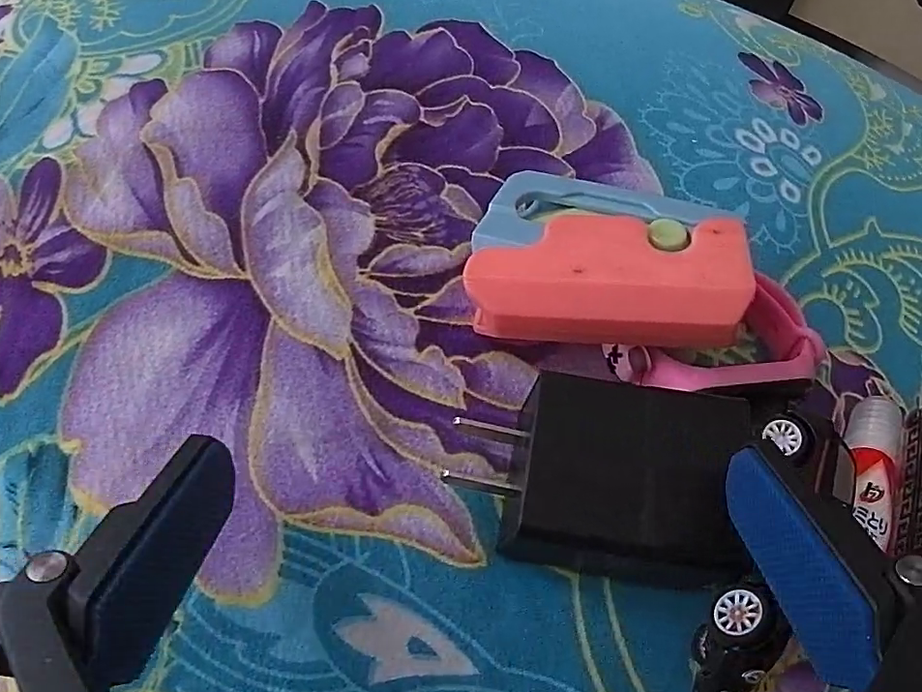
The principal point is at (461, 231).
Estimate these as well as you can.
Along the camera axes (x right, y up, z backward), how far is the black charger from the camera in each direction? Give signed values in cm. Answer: (3.0, -4.3, -11.0)
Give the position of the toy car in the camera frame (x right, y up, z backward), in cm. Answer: (5.0, -6.9, -9.0)
